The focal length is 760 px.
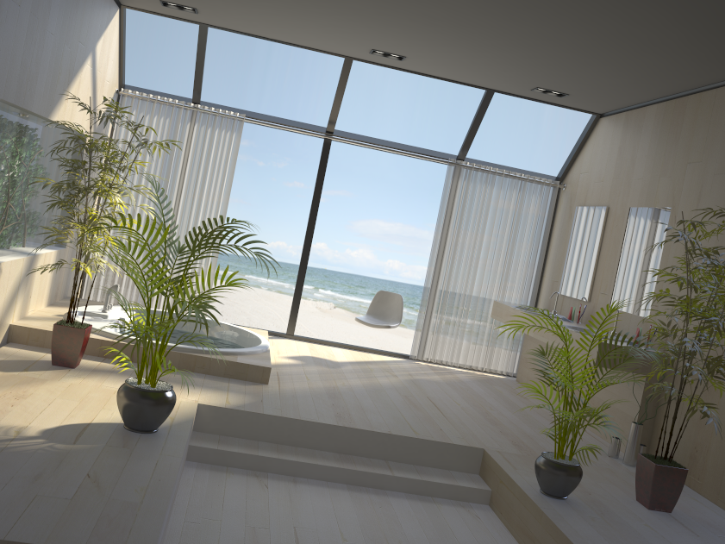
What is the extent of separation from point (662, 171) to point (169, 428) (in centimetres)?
423

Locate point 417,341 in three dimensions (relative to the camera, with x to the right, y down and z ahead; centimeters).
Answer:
(56, 71, 779)

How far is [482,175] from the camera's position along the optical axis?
7757 millimetres

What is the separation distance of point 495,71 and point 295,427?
347cm

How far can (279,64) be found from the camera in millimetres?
17469

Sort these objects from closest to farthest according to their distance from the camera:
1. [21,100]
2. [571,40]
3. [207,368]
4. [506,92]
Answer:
1. [21,100]
2. [571,40]
3. [207,368]
4. [506,92]

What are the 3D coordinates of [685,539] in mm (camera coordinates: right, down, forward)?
(1649, 1361, 3955)

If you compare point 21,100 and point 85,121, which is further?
point 85,121

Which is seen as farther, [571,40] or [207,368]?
[207,368]

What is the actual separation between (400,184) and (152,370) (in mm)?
14403

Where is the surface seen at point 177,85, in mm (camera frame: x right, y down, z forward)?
(-4112, -4132, 16766)

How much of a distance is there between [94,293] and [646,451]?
509cm

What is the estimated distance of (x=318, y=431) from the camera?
15.7 feet

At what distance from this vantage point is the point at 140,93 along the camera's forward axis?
721 cm

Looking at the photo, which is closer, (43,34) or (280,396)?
(43,34)

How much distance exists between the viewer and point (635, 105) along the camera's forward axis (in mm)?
6623

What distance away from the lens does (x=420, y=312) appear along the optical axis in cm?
780

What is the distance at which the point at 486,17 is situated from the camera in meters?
4.96

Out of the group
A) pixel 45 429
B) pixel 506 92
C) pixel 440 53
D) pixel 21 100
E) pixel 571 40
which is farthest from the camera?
pixel 506 92

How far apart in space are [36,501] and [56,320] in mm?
3042

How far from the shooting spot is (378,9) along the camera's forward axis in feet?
17.2

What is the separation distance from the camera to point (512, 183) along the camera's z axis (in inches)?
307

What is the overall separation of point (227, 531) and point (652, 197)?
4.27 metres
